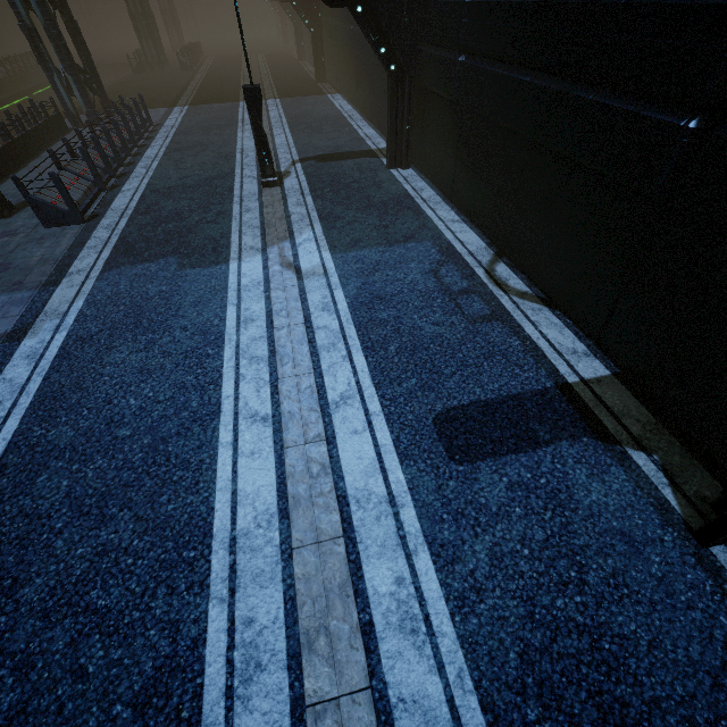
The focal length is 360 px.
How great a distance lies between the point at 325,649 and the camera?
10.7 ft

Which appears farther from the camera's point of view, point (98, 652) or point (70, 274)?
point (70, 274)

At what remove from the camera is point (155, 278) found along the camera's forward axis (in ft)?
25.4

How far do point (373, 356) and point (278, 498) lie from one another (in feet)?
8.54

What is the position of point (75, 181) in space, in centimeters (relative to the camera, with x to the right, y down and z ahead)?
(-847, -536, 1070)

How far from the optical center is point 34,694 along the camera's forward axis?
3111mm

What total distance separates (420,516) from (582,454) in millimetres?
2213

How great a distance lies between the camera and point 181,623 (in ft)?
11.3

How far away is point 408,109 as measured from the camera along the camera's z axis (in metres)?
10.8

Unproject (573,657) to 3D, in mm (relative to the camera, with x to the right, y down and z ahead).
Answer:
(1830, 2564, 3174)

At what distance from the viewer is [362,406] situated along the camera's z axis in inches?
204

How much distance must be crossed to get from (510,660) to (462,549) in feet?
3.09

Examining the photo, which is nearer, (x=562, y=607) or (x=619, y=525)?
(x=562, y=607)

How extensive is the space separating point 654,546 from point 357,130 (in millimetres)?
17196

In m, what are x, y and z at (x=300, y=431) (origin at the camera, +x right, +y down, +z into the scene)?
(-0.85, 0.91, 4.89)

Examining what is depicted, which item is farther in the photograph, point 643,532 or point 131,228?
point 131,228

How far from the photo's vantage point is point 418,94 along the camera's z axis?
35.5 ft

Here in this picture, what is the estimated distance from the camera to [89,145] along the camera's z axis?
12383 millimetres

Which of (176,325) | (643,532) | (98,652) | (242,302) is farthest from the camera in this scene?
(242,302)

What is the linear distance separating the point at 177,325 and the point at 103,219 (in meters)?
5.96

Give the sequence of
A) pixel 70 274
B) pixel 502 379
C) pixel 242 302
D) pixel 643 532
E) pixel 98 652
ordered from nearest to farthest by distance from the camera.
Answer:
pixel 98 652, pixel 643 532, pixel 502 379, pixel 242 302, pixel 70 274

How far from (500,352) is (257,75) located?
32.2m

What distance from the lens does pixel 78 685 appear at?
314 centimetres
